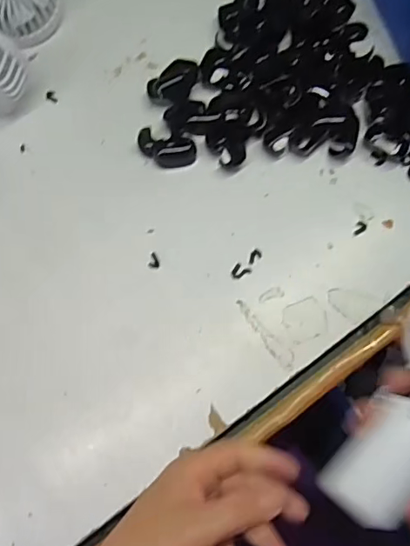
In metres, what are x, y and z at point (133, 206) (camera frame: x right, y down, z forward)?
(-0.070, -0.064, 0.473)

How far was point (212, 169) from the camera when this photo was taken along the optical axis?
0.48m

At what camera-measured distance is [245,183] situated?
481mm

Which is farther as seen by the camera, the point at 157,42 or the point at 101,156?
the point at 157,42

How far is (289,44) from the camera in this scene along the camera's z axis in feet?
1.71

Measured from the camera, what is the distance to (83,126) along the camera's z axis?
503 mm

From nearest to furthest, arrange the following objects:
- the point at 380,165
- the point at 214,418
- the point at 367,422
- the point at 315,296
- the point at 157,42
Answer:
the point at 367,422
the point at 214,418
the point at 315,296
the point at 380,165
the point at 157,42

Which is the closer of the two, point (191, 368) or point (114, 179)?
point (191, 368)

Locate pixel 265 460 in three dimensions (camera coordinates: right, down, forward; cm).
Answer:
(4.2, 12.9, 32.9)

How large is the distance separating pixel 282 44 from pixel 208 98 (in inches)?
3.78

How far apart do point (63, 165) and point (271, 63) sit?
0.23 metres

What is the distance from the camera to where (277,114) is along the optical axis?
499 millimetres

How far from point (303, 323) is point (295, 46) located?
0.29 m

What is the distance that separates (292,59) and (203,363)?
1.033 feet

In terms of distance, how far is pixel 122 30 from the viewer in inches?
21.53

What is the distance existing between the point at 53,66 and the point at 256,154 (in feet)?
0.79

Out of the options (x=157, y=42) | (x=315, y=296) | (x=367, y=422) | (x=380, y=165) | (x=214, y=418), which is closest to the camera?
(x=367, y=422)

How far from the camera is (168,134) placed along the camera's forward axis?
0.49m

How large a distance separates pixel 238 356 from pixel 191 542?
17.2cm

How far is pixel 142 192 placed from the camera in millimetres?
478

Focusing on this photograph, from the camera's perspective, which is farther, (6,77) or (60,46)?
(60,46)

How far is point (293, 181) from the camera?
486mm

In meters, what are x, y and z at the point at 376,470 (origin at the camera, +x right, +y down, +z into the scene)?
(0.112, 0.130, 0.319)
